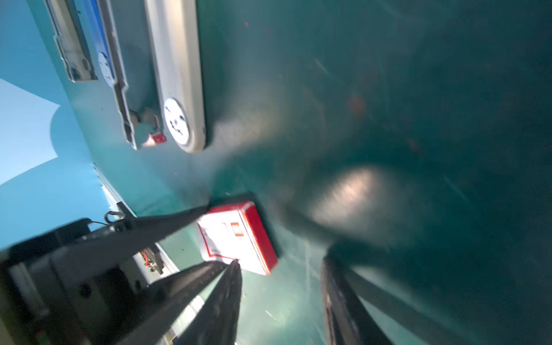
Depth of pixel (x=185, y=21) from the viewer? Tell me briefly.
About 3.7 inches from the camera.
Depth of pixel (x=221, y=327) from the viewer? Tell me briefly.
About 2.6 inches from the camera.
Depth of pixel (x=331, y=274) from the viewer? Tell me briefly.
About 3.2 inches from the camera.
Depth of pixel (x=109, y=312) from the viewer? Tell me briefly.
About 4.6 inches from the camera.
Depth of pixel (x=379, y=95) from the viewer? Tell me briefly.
About 2.2 inches from the camera.
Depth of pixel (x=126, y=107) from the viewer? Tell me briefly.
About 3.8 inches from the camera.
